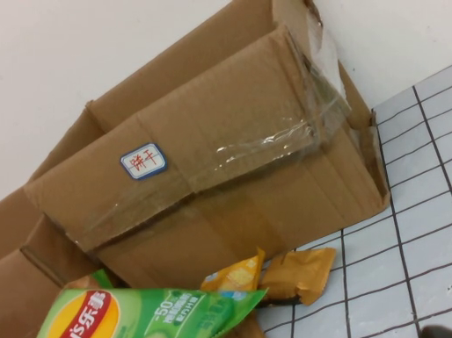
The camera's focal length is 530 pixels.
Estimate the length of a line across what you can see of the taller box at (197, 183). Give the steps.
True span ≈ 30.7 cm
Opposite edges: (97, 255), (347, 77)
Apparent span = √((347 - 97)² + (255 - 77)²) = 307 px
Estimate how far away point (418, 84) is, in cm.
58.7
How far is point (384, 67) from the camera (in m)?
0.582
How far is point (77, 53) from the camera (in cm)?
57.5
